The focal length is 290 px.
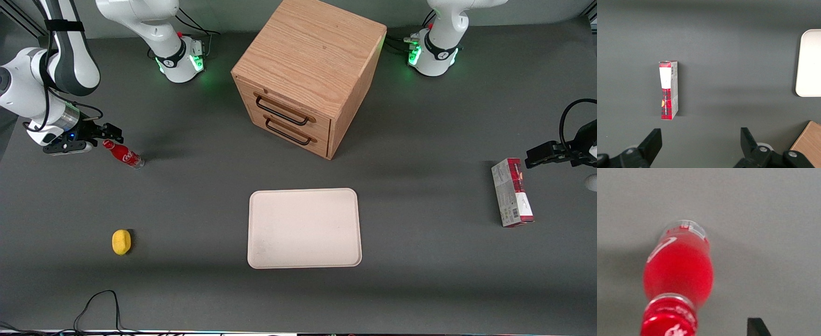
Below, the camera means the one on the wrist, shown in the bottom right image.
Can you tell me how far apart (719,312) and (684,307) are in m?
0.206

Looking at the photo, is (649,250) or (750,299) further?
(750,299)

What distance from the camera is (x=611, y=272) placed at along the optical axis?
0.313 metres

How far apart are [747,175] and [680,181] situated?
6.9cm

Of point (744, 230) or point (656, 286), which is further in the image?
point (744, 230)

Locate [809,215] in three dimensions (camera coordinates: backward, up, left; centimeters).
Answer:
(-31.0, 3.9, -10.6)

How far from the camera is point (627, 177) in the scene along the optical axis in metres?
0.285

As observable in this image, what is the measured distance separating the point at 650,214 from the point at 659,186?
31 millimetres

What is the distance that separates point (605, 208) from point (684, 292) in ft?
0.599

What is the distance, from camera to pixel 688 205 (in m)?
0.298

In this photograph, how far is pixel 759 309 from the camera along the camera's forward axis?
0.337 meters

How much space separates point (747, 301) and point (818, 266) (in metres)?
0.086

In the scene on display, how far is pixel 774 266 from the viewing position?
32.4 centimetres

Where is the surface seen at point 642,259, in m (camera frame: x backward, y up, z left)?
(-0.311, -0.008, 0.074)

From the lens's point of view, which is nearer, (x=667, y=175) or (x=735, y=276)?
(x=667, y=175)

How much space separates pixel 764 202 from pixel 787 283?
0.312 ft

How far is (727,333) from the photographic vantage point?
1.124ft

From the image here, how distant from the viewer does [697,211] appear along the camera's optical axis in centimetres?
30.0

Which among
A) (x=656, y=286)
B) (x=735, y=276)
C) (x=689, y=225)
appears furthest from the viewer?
(x=735, y=276)

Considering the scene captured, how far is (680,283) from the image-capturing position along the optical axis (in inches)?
6.32

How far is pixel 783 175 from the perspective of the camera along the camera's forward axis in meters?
0.296

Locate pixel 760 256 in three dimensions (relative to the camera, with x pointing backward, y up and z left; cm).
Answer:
(-31.9, -0.4, -5.6)

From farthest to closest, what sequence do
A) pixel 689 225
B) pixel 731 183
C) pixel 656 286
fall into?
pixel 731 183
pixel 689 225
pixel 656 286
